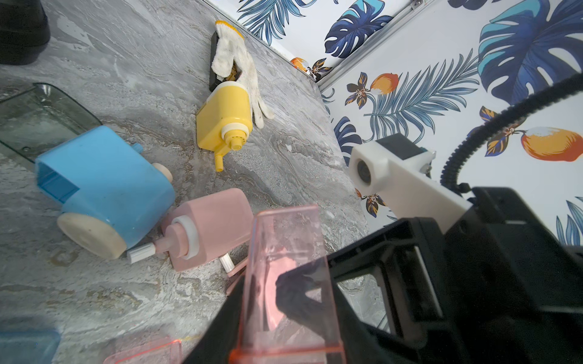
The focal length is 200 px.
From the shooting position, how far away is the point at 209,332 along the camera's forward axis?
0.064 m

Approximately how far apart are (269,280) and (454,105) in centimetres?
69.5

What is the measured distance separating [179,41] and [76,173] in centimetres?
28.9

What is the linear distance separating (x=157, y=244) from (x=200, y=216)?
0.054 metres

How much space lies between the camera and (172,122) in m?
0.276

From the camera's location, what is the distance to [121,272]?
0.183 m

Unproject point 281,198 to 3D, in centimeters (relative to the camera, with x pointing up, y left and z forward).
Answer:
(-4.6, 0.9, 37.9)

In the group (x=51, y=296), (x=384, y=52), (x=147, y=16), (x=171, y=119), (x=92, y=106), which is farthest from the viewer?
(x=384, y=52)

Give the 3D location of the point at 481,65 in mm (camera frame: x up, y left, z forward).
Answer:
(256, -502, 523)

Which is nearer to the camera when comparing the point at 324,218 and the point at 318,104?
the point at 324,218

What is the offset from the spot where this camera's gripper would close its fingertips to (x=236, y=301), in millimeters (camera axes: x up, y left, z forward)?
(4, 19, -18)

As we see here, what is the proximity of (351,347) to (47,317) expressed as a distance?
8.46 inches

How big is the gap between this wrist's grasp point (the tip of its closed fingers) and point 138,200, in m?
0.142

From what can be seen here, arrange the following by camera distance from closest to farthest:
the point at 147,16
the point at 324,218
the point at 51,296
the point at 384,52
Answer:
the point at 51,296, the point at 147,16, the point at 324,218, the point at 384,52

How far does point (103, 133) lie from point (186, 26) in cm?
30.1

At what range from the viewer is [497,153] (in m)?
0.490

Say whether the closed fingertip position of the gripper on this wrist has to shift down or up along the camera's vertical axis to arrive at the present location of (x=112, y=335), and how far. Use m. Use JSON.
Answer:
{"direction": "down", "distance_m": 0.074}

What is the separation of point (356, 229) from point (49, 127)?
57.6 cm

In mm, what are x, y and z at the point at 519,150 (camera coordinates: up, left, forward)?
(47, -534, 466)

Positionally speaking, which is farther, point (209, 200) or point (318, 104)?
point (318, 104)

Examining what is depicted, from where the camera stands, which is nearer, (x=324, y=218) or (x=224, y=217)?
(x=224, y=217)

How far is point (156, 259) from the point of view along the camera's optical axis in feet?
0.673

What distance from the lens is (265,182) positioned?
1.194 feet

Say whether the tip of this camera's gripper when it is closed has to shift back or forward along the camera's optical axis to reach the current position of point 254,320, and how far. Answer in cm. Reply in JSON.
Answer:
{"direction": "back", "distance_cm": 2.4}

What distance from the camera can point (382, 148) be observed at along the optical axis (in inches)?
6.60

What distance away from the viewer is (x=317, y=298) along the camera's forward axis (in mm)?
77

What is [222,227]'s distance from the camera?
0.186 metres
